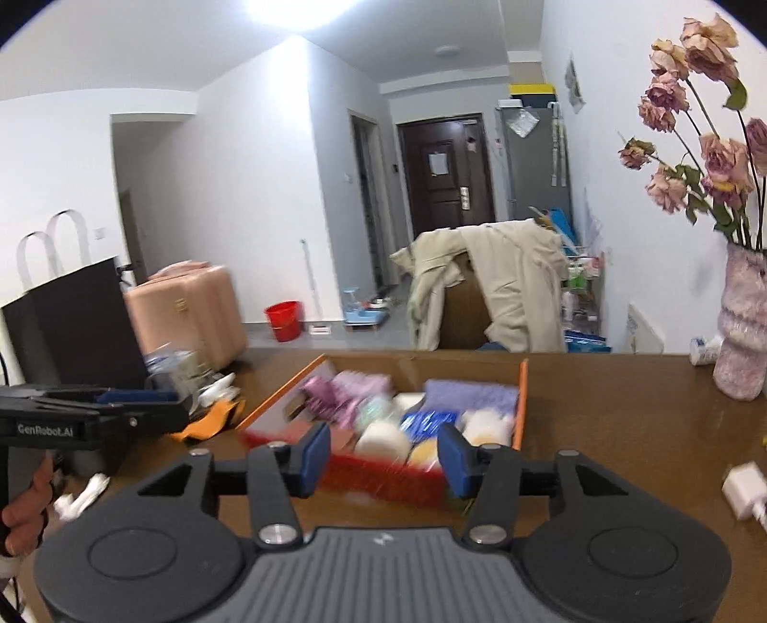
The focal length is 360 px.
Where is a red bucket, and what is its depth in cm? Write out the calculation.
Pixel: (283, 317)
Opposite edges: (271, 326), (300, 316)
Size in the image = √((300 − 271)² + (326 − 316)²) = 31 px
True size ≈ 27.6 cm
Depth = focal length × true size ÷ size in the image = 360 × 27.6 ÷ 31 = 320.5 cm
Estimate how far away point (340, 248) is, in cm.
304.3
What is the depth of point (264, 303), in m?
3.329
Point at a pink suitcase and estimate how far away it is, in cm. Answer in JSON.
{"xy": [187, 308], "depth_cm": 66.2}
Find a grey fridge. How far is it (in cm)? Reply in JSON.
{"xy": [531, 154], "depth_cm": 241.3}
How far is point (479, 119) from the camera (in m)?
3.797
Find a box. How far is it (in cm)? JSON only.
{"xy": [350, 472], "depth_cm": 35.8}
